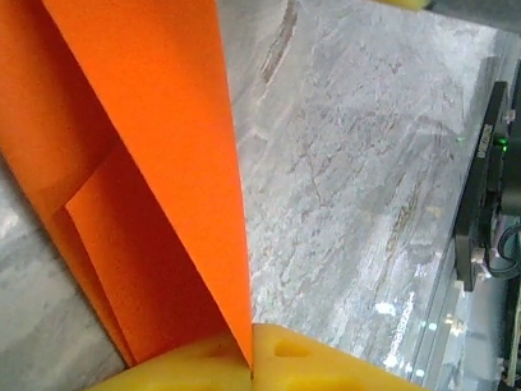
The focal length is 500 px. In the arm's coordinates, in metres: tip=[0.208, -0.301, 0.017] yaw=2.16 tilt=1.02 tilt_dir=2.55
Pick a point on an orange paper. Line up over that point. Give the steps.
Orange paper: pixel (75, 31)
Where the gripper would land: (209, 342)
Offset right in the image ≈ -0.033 m
Offset up in the image ≈ 0.055 m
Image right, in the arm's axes = (cos(yaw), sin(yaw)) = (cos(2.16), sin(2.16)) = (-0.556, 0.831)
Image up, in the arm's axes = (-sin(yaw), cos(yaw)) = (-0.831, -0.556)
Move = offset right * image right + offset up * image up = -0.033 * (-0.556, 0.831) + 0.055 * (-0.831, -0.556) = (-0.027, -0.058) m
Target = tip + move = (0.208, -0.301) + (-0.027, -0.058) = (0.181, -0.359) m
Distance to move = sqrt((-0.027)^2 + (-0.058)^2) = 0.064 m
Lined up already (within 0.02 m)? 0.064 >= 0.02, so no
